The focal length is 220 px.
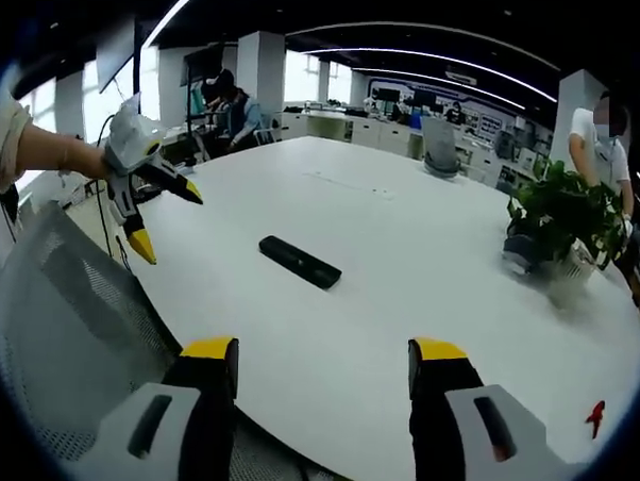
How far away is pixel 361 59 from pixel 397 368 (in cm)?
672.8

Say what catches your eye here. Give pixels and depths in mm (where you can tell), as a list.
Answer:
- remote [299, 263]: 344 mm
- mesh chair [71, 334]

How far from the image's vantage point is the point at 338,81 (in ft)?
16.49

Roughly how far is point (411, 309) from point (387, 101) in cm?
567.0

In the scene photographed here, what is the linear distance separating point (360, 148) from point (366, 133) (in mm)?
1791

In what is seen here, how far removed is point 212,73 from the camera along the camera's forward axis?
4.527 feet

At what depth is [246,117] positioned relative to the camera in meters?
1.94

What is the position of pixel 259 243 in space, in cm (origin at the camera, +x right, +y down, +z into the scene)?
(-10.4, 0.5, 38.1)

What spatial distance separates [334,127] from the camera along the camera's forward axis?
3.12m

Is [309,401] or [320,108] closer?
[309,401]

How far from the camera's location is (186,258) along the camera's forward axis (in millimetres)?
352

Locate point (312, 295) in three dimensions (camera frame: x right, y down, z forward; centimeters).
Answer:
(-1.1, 7.7, 30.9)

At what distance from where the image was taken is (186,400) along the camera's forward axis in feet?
0.17

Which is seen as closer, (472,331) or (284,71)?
(472,331)

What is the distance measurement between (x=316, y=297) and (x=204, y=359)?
0.23 meters

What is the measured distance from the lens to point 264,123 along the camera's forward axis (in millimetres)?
2112

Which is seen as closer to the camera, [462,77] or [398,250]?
[398,250]

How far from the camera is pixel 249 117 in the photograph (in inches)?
76.26
